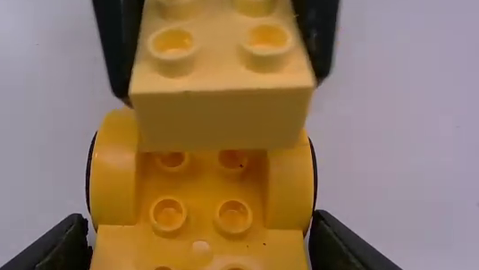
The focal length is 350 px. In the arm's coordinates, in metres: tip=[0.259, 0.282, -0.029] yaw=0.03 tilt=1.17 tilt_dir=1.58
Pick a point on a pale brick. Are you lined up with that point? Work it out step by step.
Pale brick: at (218, 116)
Going straight down, the gripper lands at: (199, 232)
Offset right in the image ≈ 0.002 m
Offset up in the image ≈ 0.006 m
Image right, in the arm's axes = (cos(yaw), sin(yaw)) = (cos(0.03), sin(0.03)) = (1.000, 0.030)
Image up, in the arm's axes = (-sin(yaw), cos(yaw)) = (-0.030, 1.000)
Move = offset right × image right + offset up × image up = 0.002 × (1.000, 0.030) + 0.006 × (-0.030, 1.000) = (0.002, 0.006) m
New position = tip + move = (0.259, 0.282) + (0.002, 0.006) = (0.261, 0.288) m
Length of the move = √(0.002² + 0.006²) = 0.006 m
Lined up (within 0.02 m)? 0.006 < 0.02, so yes
